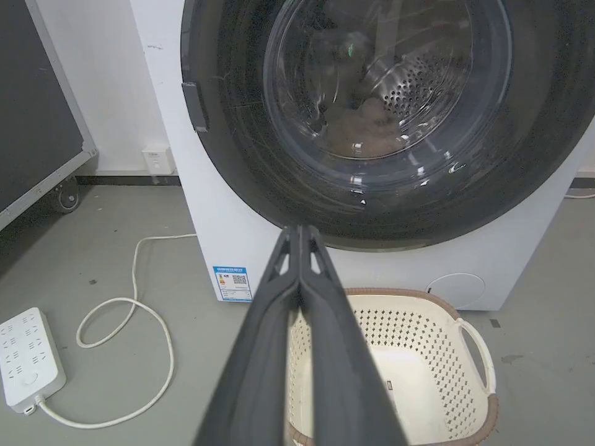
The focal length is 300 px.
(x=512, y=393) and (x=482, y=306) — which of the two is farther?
(x=482, y=306)

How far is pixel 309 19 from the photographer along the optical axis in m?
0.39

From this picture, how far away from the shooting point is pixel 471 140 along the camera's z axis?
425 millimetres

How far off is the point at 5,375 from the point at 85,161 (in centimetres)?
77.3

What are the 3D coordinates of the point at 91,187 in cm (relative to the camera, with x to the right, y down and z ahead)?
(-82.1, -14.2, 121.2)

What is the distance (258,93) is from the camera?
426 millimetres

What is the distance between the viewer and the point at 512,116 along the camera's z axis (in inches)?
14.81

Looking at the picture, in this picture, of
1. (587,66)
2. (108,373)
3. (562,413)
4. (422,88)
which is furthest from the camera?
(108,373)

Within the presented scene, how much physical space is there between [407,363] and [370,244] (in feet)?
0.94

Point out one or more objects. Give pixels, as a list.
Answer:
- glass (386,93)

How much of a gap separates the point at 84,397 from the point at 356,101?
0.73 meters

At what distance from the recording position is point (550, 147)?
0.37m

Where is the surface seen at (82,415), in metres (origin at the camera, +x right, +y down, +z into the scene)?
(-0.404, 0.362, 0.540)

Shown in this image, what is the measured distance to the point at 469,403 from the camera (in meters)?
0.42

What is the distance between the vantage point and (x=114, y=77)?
3.264 ft

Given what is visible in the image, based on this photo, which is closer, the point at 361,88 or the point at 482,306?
the point at 361,88

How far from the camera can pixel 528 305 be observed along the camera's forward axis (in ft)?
2.23

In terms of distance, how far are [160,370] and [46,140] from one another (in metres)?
0.83
